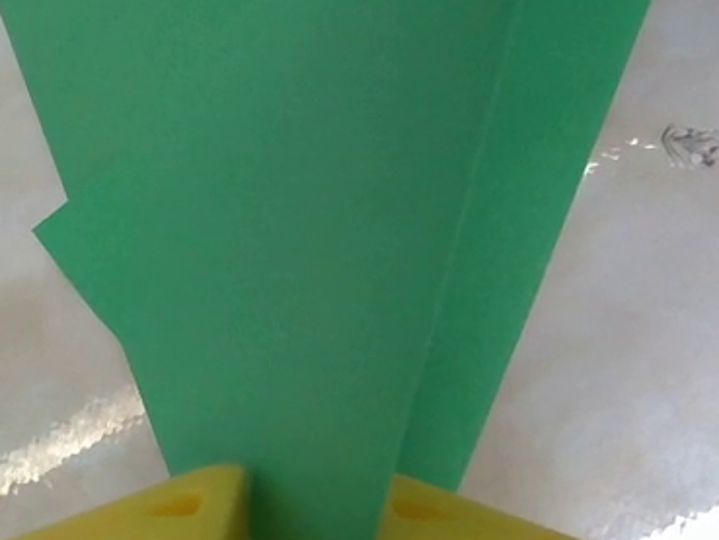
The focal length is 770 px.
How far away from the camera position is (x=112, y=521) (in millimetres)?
75

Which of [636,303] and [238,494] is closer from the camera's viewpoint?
[238,494]

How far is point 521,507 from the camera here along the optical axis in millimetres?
109

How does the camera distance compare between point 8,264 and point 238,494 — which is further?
point 8,264

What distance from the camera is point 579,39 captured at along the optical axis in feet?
0.351

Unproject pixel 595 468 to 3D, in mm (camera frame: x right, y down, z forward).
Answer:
(32, 27, 109)

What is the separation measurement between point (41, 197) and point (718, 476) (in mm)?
103

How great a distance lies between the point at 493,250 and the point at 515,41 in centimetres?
2.9

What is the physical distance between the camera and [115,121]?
0.354 ft

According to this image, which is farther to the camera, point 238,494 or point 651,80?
point 651,80

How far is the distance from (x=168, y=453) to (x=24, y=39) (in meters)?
0.065

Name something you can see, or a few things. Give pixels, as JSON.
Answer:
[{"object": "green paper", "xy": [326, 82]}]

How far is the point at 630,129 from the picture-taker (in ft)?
0.358

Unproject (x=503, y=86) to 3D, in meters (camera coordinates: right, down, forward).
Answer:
(0.019, -0.025, 0.105)

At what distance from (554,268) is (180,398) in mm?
55

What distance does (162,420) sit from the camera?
0.108 meters

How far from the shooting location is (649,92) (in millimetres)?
109

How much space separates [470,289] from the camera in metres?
0.107
